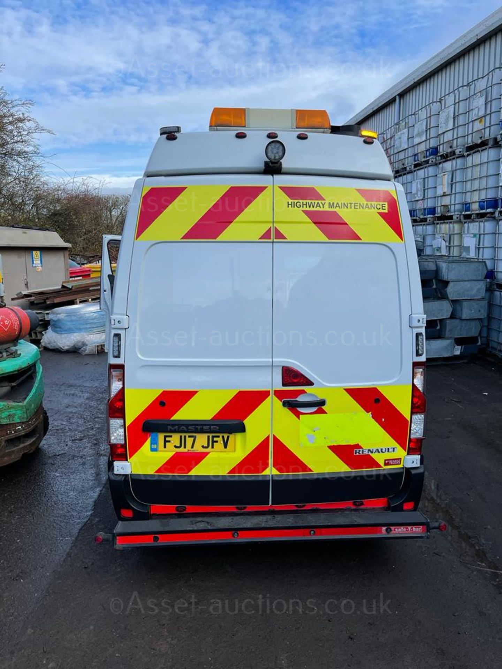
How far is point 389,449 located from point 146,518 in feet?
4.79

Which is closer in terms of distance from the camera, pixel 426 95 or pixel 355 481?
pixel 355 481

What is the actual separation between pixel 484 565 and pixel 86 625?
245 cm

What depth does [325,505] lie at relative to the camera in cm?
289

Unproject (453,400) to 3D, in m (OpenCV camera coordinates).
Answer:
(2.70, 0.89, 6.60)

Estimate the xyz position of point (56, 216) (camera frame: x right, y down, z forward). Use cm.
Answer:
(-788, -480, 2000)

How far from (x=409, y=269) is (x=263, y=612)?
2.10m

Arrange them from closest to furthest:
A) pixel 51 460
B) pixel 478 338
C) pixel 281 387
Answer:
pixel 281 387 < pixel 51 460 < pixel 478 338

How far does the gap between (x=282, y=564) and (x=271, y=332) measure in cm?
158

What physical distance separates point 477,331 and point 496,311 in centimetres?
47

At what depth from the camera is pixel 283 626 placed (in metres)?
2.66

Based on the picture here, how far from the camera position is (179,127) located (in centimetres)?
294

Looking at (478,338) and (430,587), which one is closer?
(430,587)

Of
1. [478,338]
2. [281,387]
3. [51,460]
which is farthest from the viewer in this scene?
[478,338]

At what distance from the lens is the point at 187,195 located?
2.70 m

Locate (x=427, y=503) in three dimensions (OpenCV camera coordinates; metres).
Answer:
(1.44, 1.38, 4.03)

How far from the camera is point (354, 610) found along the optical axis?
2773 millimetres

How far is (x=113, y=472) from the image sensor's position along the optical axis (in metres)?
2.77

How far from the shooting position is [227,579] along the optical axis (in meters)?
3.04

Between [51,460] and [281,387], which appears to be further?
[51,460]

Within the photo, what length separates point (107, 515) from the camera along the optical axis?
386 centimetres

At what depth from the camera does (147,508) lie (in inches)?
112

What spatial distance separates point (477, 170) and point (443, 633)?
805 centimetres
